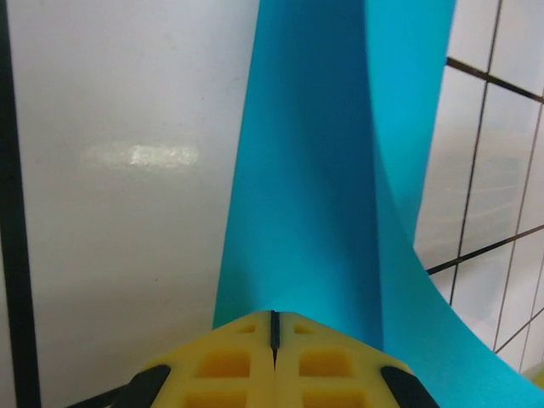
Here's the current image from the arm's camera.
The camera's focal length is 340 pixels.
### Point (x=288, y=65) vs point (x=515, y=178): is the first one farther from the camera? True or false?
False

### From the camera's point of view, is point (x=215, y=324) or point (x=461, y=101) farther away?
Point (x=461, y=101)

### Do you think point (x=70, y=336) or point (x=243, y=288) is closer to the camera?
Point (x=70, y=336)

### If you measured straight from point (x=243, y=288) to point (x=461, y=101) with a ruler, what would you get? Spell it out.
Fourteen centimetres

